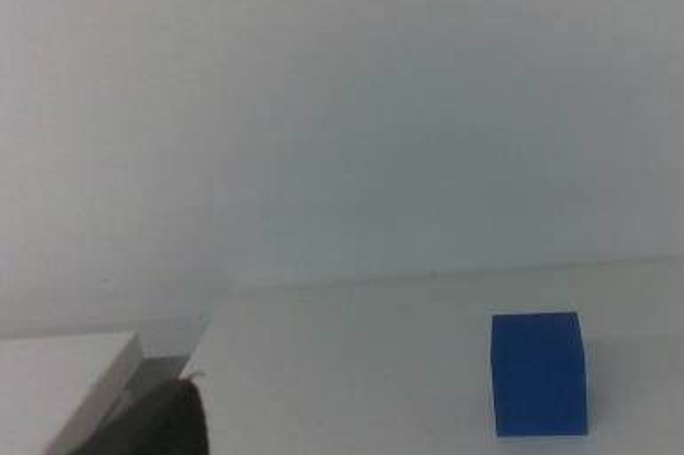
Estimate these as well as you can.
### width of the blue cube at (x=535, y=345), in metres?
0.049 m

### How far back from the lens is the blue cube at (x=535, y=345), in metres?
0.438 m

